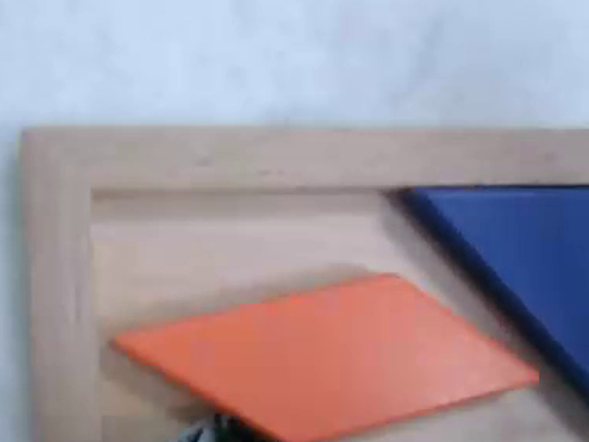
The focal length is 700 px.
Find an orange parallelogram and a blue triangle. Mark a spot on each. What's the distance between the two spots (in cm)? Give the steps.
Orange parallelogram: pixel (329, 360), depth ~ 13.5 cm
Blue triangle: pixel (561, 277), depth ~ 14.3 cm
Offset across the image ~ 5.0 cm
Depth offset = 14.3 - 13.5 = 0.8 cm
Distance = sqrt(offset across the image**2 + depth offset**2) = sqrt(5.0**2 + 0.8**2) = 5.1 cm
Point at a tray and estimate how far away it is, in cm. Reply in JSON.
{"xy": [56, 330], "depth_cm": 12.6}
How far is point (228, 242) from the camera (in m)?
0.14
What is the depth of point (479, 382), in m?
0.14
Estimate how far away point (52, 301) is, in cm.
12.6
